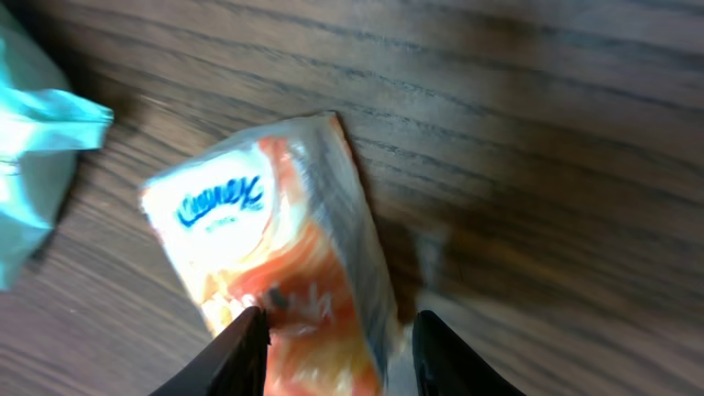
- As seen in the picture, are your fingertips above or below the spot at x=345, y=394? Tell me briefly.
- The fingertips appear above the spot at x=345, y=394 in the picture.
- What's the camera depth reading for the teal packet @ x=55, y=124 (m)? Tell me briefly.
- Approximately 0.097 meters.
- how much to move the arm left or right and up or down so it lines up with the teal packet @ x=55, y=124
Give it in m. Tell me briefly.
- I'd say 0.081 meters left and 0.049 meters up.
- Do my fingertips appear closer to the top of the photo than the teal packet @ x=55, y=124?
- No.
